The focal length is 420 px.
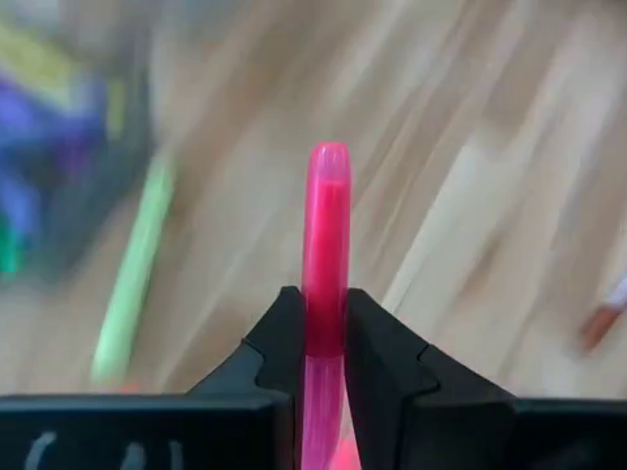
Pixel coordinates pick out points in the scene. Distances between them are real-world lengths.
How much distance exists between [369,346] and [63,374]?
21.2 centimetres

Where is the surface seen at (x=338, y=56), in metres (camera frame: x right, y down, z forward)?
(0.017, -0.123, 0.294)

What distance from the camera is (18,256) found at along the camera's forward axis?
8.94 inches

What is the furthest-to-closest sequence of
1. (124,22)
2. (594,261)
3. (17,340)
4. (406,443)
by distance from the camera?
(594,261)
(124,22)
(17,340)
(406,443)

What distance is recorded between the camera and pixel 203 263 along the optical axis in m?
0.25

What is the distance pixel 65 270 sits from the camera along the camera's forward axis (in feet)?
0.76

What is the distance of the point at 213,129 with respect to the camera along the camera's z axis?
10.51 inches

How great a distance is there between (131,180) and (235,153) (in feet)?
0.21

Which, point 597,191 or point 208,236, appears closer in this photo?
point 208,236

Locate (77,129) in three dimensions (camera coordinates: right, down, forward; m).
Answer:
(-0.142, -0.064, 0.247)

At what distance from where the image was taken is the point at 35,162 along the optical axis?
0.24m

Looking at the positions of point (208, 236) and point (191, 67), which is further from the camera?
point (191, 67)

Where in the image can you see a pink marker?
(325, 229)

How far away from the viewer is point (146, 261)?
0.23 metres

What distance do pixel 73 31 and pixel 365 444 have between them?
0.978ft

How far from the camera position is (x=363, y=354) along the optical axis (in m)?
0.08

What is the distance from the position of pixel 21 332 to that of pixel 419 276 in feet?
0.77

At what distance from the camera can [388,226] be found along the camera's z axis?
0.898 ft
